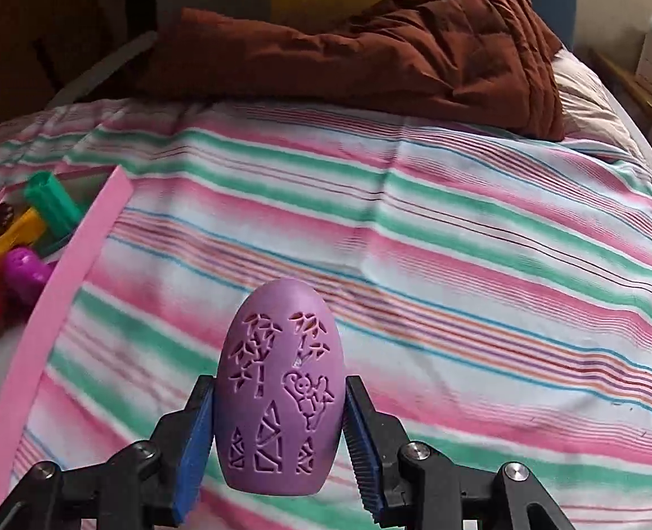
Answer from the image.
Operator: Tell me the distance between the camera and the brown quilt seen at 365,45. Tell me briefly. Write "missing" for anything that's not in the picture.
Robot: Around 283 mm.
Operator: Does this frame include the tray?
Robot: Yes
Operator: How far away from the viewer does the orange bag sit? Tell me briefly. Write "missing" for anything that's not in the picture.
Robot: missing
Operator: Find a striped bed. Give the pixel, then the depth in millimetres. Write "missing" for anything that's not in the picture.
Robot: 450,265, 214 mm
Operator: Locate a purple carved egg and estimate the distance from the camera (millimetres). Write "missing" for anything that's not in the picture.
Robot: 279,389, 96 mm
